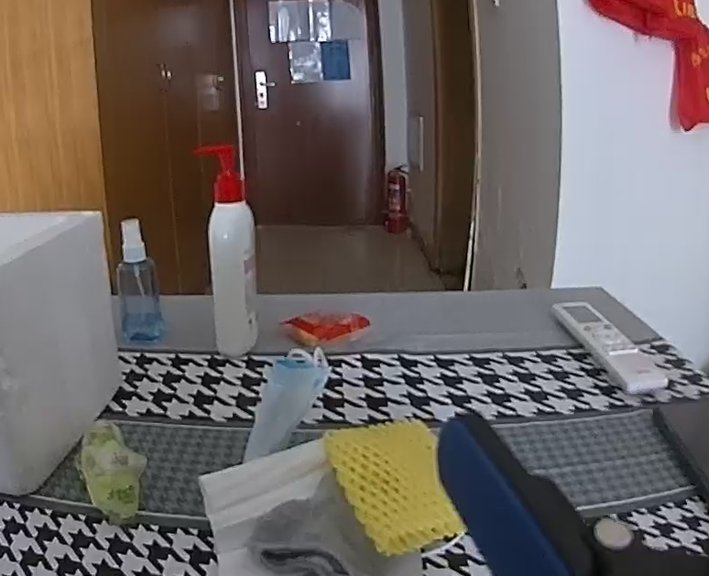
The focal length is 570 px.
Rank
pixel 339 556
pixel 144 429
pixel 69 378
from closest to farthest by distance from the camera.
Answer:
pixel 339 556 → pixel 69 378 → pixel 144 429

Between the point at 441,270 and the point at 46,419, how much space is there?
282.0 centimetres

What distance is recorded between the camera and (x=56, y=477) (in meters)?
0.335

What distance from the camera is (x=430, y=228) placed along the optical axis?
10.602ft

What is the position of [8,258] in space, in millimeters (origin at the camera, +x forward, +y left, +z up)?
(283, 200, 16)

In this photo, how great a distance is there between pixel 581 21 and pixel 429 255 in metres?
2.022

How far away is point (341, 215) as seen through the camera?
405.0cm

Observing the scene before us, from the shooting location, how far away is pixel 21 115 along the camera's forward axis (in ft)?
4.480

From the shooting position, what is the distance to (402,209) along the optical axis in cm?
385.2

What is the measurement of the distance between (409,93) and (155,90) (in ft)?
7.037

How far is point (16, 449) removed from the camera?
29.4cm

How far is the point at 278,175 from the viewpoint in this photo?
12.900 ft

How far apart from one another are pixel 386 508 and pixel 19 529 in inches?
8.74

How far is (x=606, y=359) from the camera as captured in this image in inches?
19.28

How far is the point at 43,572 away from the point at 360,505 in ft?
0.595

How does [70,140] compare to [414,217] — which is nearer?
[70,140]

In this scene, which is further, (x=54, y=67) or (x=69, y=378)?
(x=54, y=67)

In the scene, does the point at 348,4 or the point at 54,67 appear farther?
the point at 348,4

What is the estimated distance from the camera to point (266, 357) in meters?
0.530

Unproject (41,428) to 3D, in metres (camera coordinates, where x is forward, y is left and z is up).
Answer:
(0.320, 0.200, -0.097)

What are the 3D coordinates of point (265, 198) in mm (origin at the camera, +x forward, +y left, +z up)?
(3976, 636, 646)

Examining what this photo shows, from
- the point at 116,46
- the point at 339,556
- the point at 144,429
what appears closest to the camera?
the point at 339,556

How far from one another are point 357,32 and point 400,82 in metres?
0.460
